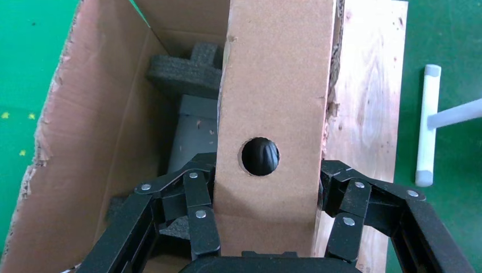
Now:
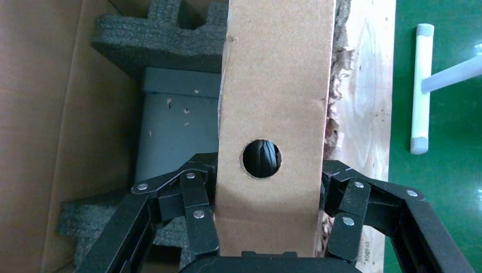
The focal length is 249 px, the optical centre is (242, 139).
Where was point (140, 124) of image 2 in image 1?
[172, 140]
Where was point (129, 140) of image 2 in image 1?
[162, 153]
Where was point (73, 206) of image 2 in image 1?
[118, 201]
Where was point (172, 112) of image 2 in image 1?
[200, 132]
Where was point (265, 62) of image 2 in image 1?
moved
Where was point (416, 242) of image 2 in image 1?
on the gripper
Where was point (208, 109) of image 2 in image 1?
hidden
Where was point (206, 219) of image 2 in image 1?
on the gripper
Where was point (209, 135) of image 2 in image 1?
hidden
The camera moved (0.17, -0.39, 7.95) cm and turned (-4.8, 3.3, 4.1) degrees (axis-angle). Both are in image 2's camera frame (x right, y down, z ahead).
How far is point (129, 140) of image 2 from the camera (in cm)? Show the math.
In image 1: (162, 153)
Lens distortion: small
With the camera's turn undone = (162, 153) rotated by (4.8, -3.3, -4.1) degrees = (147, 139)
Shift in x = 147 - 129 = 18 px
Pixels from centre = 147 - 242 = -95 px
Depth = (focal length · move right - pixels from centre · move ahead) / shift = (249 · 0.17 - (-95) · 7.95) / 18 = (42.33 - (-755.25)) / 18 = 797.58 / 18 = 44.3 cm
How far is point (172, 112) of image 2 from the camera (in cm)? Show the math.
In image 1: (200, 132)
Lens distortion: small
With the camera's turn undone = (200, 132) rotated by (4.8, -3.3, -4.1) degrees = (184, 114)
Shift in x = 184 - 172 = 12 px
Pixels from centre = 184 - 242 = -58 px
Depth = (focal length · move right - pixels from centre · move ahead) / shift = (249 · 0.17 - (-58) · 7.95) / 12 = (42.33 - (-461.1)) / 12 = 503.43 / 12 = 42.0 cm
